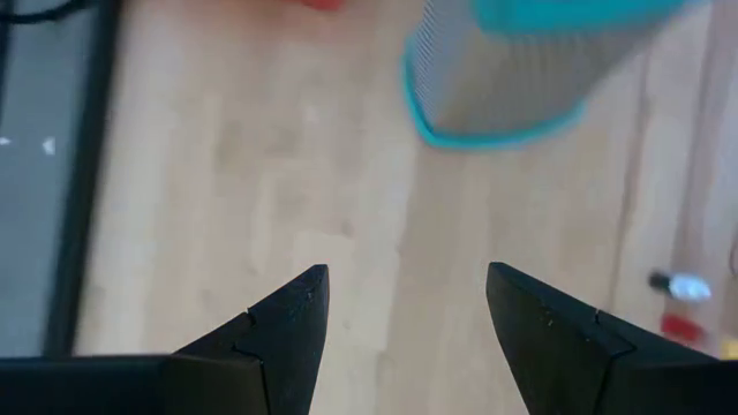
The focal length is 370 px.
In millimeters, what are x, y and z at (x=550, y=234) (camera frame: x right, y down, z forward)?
(158, 21, 330)

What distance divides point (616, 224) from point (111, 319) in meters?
0.479

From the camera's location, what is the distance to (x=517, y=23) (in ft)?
0.498

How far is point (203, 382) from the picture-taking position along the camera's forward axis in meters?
0.043

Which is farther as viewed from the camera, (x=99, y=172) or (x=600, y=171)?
(x=99, y=172)

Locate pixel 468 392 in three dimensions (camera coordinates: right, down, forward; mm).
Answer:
(87, 164, 335)

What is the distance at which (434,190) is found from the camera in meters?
0.338

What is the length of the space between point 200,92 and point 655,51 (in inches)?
16.30

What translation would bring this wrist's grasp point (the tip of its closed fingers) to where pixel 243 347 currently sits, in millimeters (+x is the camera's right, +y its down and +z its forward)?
(-31, 3, -49)

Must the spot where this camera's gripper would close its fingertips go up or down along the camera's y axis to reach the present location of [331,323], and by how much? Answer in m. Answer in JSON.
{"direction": "down", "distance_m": 0.084}

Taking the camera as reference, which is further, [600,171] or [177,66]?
[177,66]

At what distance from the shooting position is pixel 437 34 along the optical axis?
0.225 metres

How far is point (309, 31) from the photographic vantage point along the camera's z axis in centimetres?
34.7

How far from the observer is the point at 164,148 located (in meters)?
0.357

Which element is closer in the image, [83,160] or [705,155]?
[705,155]

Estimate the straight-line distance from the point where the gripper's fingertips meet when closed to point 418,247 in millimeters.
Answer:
232

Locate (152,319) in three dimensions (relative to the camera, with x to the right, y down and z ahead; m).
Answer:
(-0.211, 0.105, 0.357)

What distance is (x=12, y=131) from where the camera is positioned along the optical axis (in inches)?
14.20

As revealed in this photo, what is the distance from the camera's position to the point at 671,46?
321 millimetres

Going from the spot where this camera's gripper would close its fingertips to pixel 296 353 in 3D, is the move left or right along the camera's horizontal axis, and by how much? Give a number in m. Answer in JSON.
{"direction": "left", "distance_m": 0.025}

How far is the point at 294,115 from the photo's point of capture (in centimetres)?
34.8

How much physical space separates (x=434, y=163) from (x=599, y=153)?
0.145 meters

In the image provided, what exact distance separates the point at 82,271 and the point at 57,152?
0.117 meters

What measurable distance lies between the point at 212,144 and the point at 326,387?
0.252 m

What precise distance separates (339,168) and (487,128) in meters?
0.133
